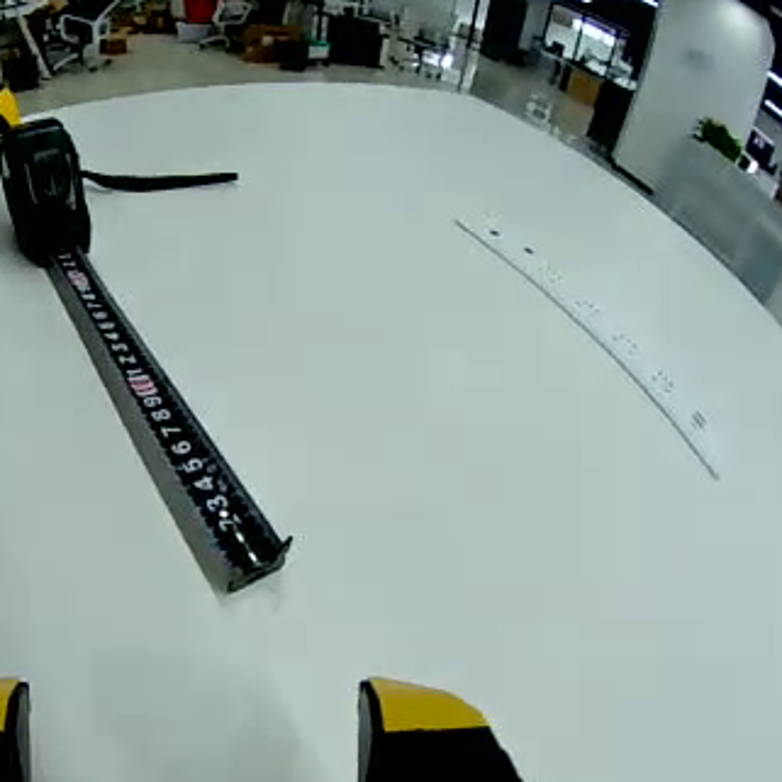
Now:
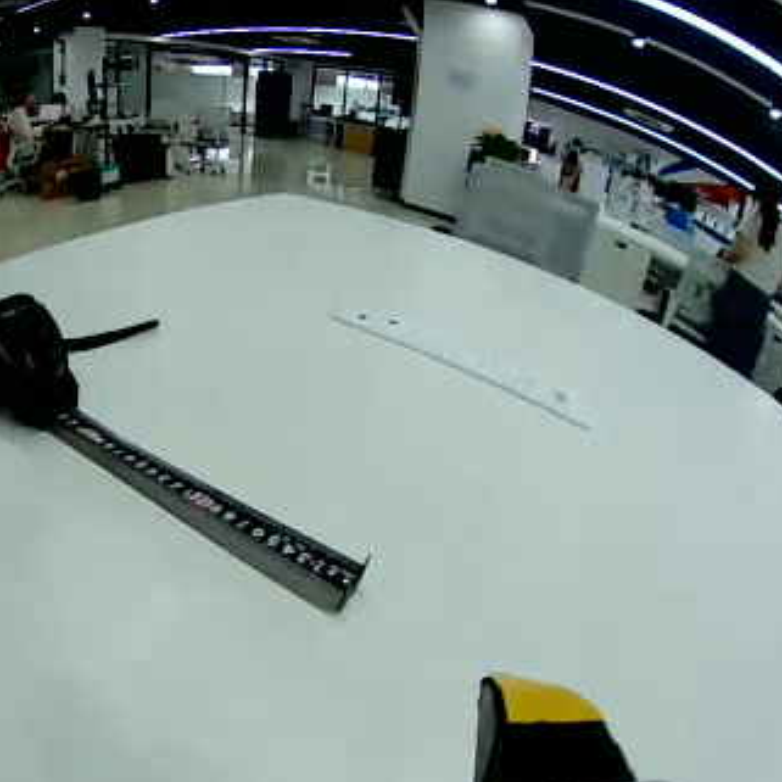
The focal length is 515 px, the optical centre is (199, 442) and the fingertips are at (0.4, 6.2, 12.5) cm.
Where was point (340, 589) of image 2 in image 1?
[241, 567]
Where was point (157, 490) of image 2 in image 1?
[105, 360]
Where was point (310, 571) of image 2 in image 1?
[212, 526]
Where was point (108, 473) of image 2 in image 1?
[74, 328]
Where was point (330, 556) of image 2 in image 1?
[250, 514]
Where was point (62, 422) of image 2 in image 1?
[60, 261]
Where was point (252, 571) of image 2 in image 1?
[159, 499]
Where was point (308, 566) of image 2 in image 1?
[213, 517]
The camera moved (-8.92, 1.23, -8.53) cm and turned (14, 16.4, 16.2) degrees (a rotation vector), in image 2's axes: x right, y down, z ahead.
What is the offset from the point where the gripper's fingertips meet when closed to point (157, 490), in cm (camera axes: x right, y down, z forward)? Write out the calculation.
In image 1: (105, 360)
Lens distortion: small
With the camera's turn undone = (105, 360) rotated by (-14, -16.4, -16.2) degrees = (-62, 539)
Shift in x = -62 - 157 = -219 px
Pixels from centre = -62 - 199 = -261 px
Depth = (focal length × move right - pixels from centre × move ahead) / shift = (515 × (-8.92) - (-261) × (-8.53)) / (-219) = (-4593.8 - 2226.33) / (-219) = -6820.13 / (-219) = 31.1 cm
Right of the camera = (x - centre x) × depth / focal length = (157 - 199) × 31.1 / 515 = -2.5 cm
Down from the camera = (y - centre y) × depth / focal length = (490 - 442) × 31.1 / 515 = 2.9 cm
Offset = (right, down, depth) - fingertips = (-2.5, 2.9, 31.1) - (0.4, 6.2, 12.5) = (-2.9, -3.3, 18.6) cm
Between the fingers? no
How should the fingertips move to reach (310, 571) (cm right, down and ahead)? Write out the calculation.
In image 1: (212, 526)
Lens distortion: small
With the camera's turn undone = (212, 526) rotated by (-14, -16.4, -16.2) degrees = (103, 681)
Shift in x = 103 - 310 = -207 px
Pixels from centre = 103 - 199 = -96 px
Depth = (focal length × move right - pixels from centre × move ahead) / shift = (515 × (-8.92) - (-96) × (-8.53)) / (-207) = (-4593.8 - 818.88) / (-207) = -5412.68 / (-207) = 26.1 cm
Right of the camera ≈ 5.8 cm
Down from the camera ≈ 6.8 cm
Offset = (right, down, depth) - fingertips = (5.8, 6.8, 26.1) - (0.4, 6.2, 12.5) = (5.4, 0.6, 13.6) cm
Between the fingers? no
